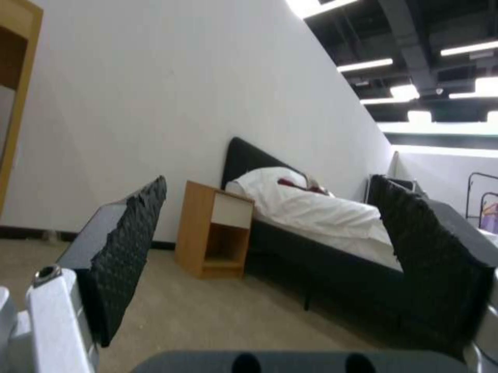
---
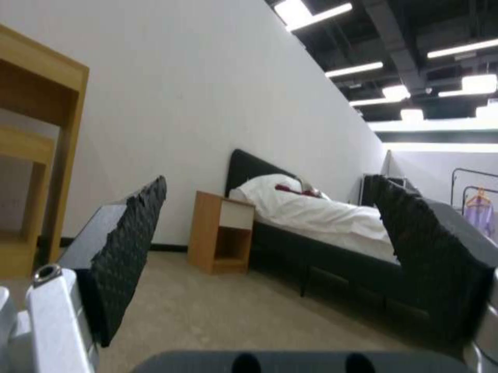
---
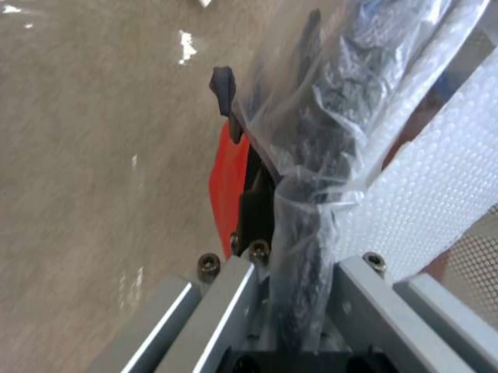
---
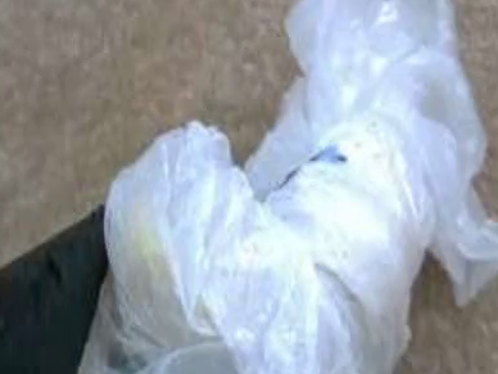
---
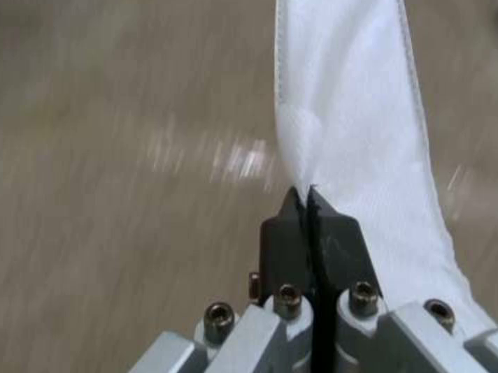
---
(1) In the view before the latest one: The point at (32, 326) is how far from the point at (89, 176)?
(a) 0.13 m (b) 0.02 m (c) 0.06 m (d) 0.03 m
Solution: (a) 0.13 m
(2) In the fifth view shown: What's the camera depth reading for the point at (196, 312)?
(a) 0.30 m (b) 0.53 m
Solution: (a) 0.30 m
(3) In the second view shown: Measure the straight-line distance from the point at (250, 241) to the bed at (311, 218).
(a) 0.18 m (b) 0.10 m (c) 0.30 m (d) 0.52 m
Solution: (d) 0.52 m
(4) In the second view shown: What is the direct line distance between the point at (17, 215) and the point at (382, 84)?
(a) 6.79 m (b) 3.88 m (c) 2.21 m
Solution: (a) 6.79 m
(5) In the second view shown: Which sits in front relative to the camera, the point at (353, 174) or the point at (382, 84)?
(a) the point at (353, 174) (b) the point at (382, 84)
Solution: (a) the point at (353, 174)
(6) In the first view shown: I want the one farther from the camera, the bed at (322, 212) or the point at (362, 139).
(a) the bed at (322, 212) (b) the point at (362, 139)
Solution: (b) the point at (362, 139)
